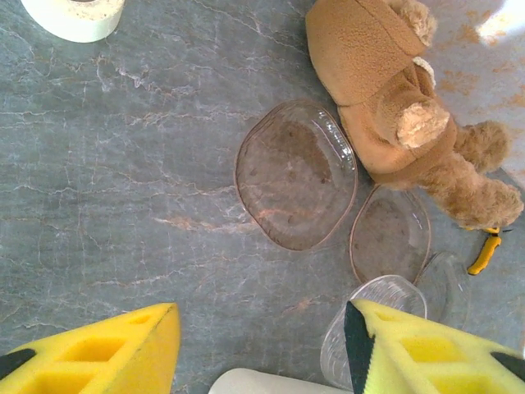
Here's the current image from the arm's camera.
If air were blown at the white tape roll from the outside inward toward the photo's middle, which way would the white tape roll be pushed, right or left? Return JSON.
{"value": "right"}
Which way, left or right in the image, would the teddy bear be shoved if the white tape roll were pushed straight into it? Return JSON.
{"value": "right"}
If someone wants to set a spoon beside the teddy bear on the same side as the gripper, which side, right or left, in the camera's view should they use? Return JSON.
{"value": "left"}
